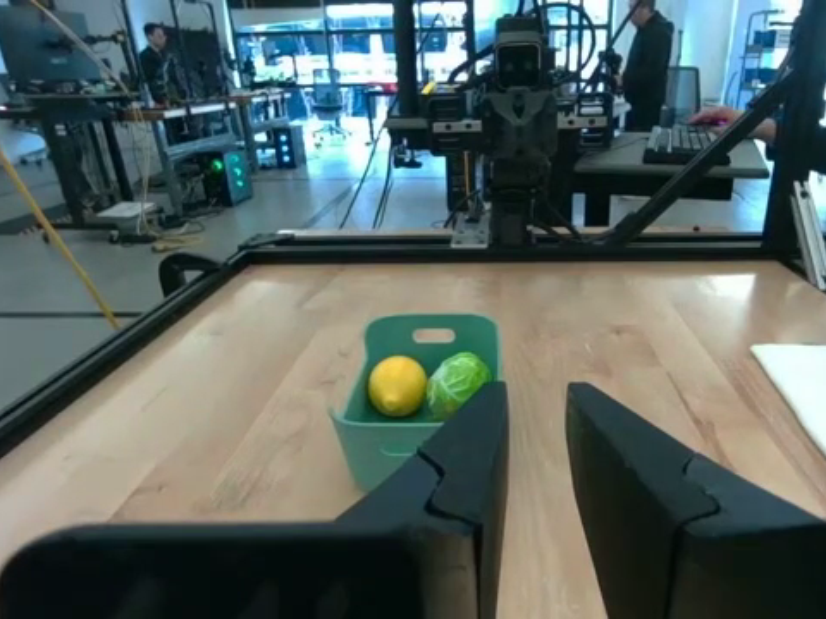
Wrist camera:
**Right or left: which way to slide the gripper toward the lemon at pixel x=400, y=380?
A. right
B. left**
B. left

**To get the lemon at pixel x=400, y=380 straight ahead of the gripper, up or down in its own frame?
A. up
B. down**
B. down

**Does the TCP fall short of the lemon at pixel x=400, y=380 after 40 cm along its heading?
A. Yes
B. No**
B. No

